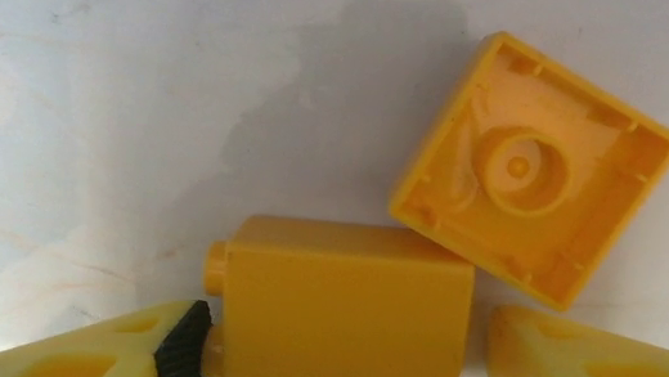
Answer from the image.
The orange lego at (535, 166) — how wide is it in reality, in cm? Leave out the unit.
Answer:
3
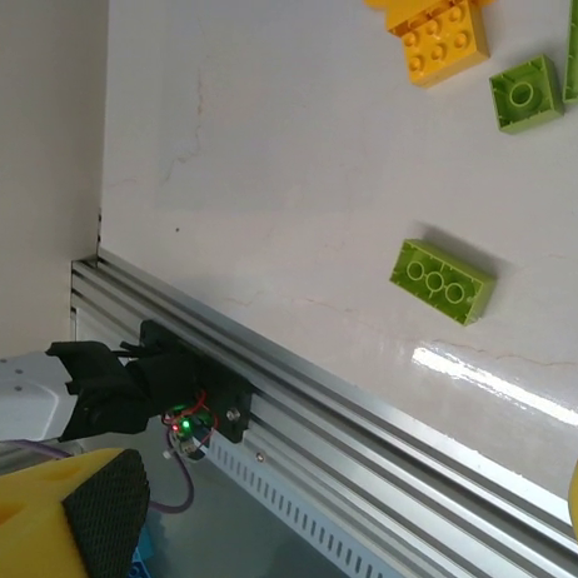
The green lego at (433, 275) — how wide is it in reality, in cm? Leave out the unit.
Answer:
3
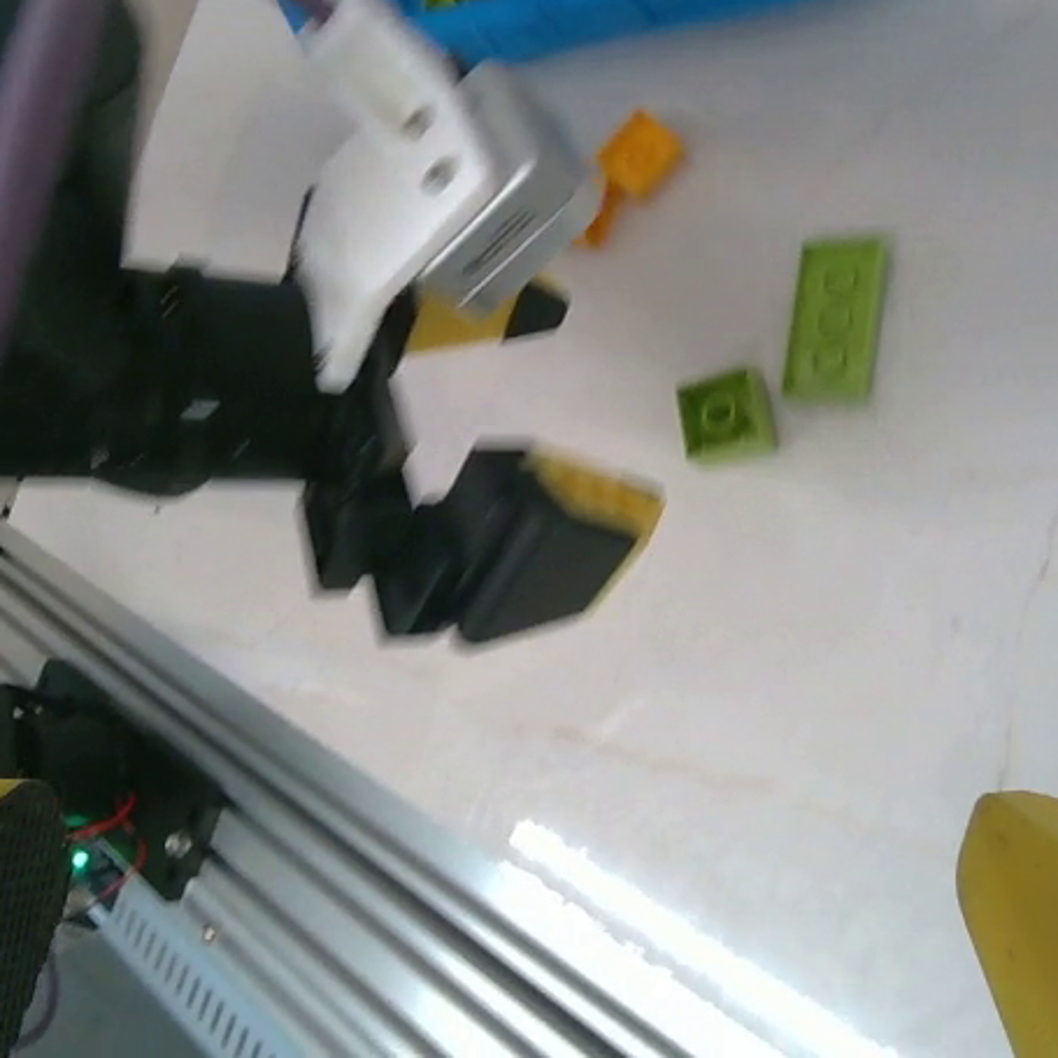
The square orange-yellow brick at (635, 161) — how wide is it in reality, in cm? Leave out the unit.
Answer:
3
